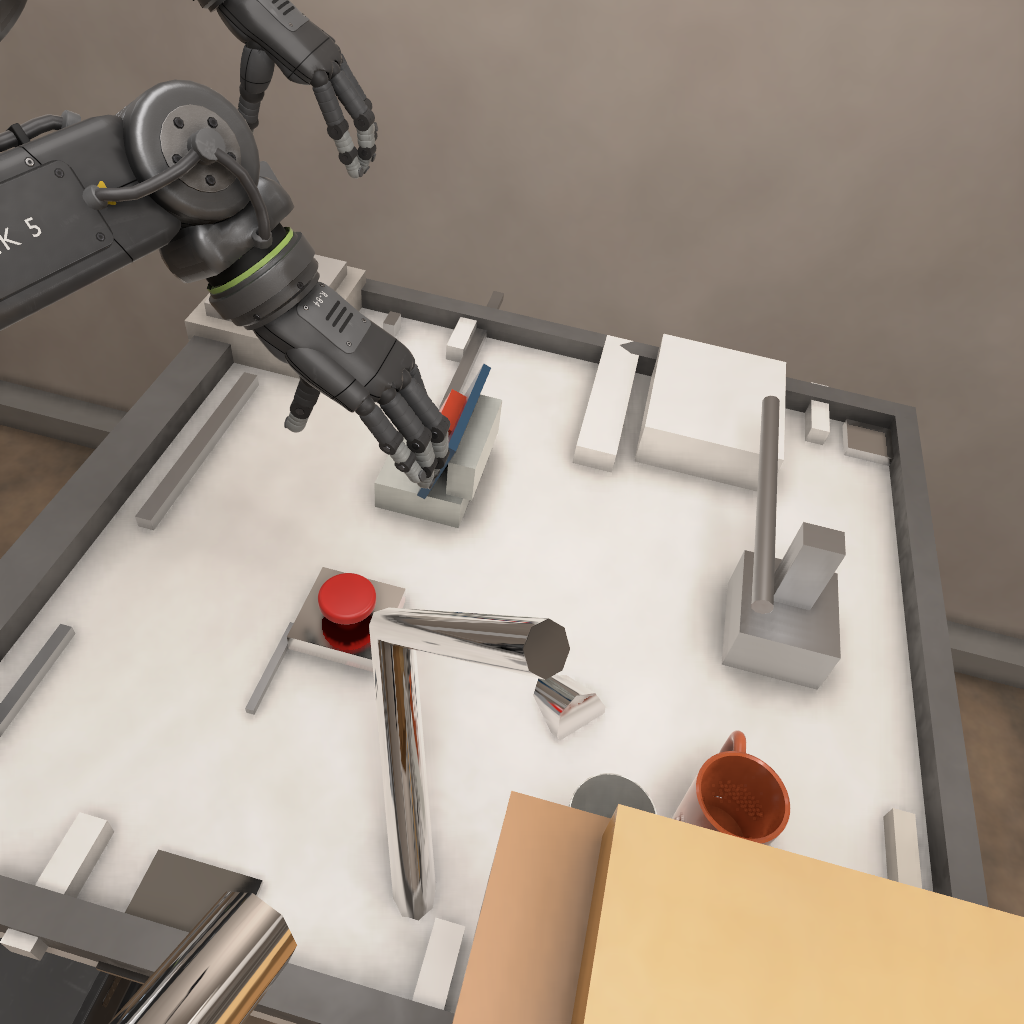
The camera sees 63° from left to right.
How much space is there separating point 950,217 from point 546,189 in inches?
25.80

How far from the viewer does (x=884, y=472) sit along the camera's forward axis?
42.99 inches

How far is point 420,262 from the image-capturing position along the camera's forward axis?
161.0 centimetres

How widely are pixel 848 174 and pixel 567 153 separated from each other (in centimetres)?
45.0

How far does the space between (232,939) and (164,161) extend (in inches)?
13.60

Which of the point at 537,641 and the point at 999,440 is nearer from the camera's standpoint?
the point at 537,641

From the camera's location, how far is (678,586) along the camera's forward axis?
3.038ft

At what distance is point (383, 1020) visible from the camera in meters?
0.593

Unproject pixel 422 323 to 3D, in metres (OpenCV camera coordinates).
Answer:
(-0.129, -0.272, 1.198)

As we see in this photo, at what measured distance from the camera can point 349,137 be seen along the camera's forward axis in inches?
26.10

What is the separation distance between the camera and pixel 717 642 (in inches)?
34.69

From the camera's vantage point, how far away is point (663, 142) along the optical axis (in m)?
1.343

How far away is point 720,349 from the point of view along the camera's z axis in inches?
44.60

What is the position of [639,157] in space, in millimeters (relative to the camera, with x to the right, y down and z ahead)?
(210, -584, 1369)

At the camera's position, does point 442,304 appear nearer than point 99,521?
No

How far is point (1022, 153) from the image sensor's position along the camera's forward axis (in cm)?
123.2

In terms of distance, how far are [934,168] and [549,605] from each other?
3.133 feet

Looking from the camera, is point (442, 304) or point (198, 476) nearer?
point (198, 476)

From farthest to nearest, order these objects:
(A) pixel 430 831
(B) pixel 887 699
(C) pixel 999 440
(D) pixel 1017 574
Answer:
(D) pixel 1017 574, (C) pixel 999 440, (B) pixel 887 699, (A) pixel 430 831

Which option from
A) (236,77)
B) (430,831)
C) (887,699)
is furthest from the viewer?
(236,77)

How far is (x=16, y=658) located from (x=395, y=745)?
0.402m

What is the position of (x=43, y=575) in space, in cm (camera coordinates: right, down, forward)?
(-45.6, 6.2, 81.0)

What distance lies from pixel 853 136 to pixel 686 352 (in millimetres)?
483
